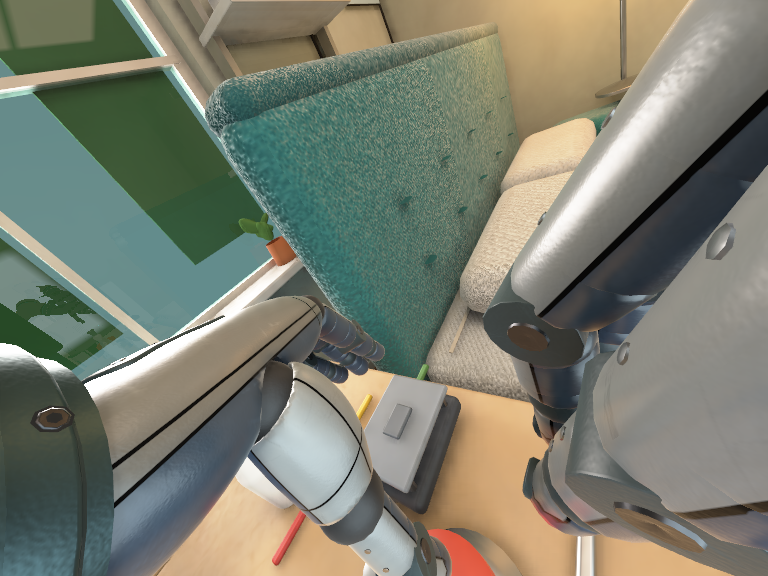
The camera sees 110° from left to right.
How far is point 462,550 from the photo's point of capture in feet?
0.705

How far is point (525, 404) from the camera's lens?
36.0cm

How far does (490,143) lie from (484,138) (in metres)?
0.088

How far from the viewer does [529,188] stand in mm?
1028

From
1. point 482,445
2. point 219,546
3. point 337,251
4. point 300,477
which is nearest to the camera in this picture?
point 300,477

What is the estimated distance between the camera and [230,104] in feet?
1.430

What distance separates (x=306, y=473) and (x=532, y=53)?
7.545 ft

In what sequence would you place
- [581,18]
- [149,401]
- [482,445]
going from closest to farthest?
[149,401], [482,445], [581,18]

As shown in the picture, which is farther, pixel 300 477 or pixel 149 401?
pixel 300 477

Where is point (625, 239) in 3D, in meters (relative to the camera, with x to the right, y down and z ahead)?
(0.025, -0.005, 0.029)

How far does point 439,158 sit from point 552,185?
1.359ft

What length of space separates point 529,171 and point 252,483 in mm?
1349

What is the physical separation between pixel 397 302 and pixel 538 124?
6.107 ft

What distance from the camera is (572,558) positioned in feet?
0.791

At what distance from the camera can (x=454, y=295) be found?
0.999 m

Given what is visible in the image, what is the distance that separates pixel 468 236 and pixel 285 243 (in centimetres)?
76.9

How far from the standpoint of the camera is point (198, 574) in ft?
1.226

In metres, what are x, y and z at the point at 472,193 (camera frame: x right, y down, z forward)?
(0.380, -0.406, 1.169)

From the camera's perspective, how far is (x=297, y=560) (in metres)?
0.334

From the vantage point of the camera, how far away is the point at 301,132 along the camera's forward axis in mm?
515

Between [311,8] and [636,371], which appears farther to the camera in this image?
[311,8]

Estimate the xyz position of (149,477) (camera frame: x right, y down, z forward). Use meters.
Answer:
(-0.038, 0.031, 0.044)
